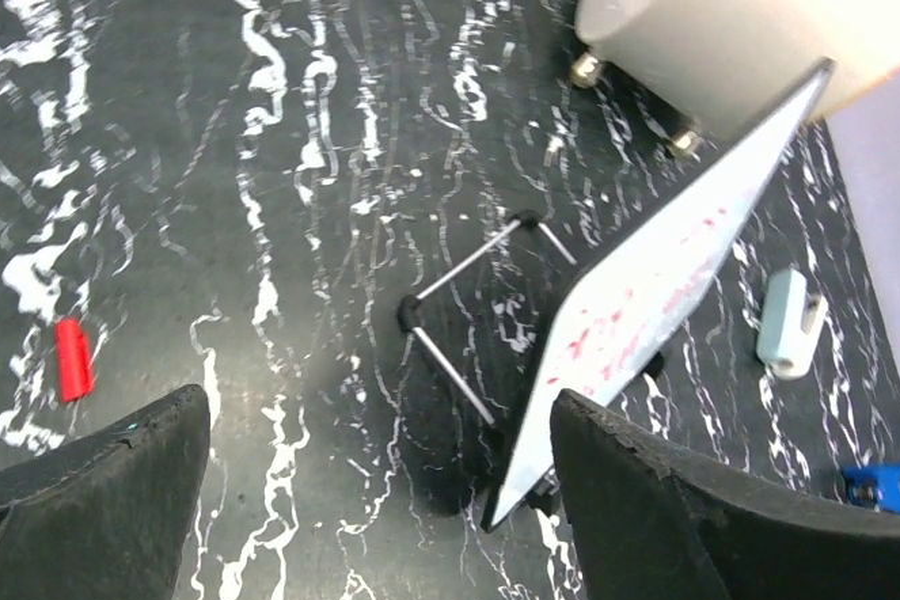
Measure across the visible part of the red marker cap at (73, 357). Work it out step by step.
Physical size ≈ 4.3 cm
Edge pixels: (70, 317), (78, 398)
Size in pixels = √((78 - 70)² + (398 - 317)²) = 81 px
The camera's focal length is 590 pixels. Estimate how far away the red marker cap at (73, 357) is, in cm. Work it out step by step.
Distance from the camera = focal length × physical size / size in pixels = 590 × 4.3 / 81 = 31.3 cm
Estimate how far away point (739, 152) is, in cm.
28.7
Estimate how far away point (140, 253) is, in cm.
33.7
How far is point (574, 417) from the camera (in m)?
0.13
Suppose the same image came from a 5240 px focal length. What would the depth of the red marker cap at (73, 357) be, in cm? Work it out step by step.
Distance from the camera = focal length × physical size / size in pixels = 5240 × 4.3 / 81 = 278.2 cm
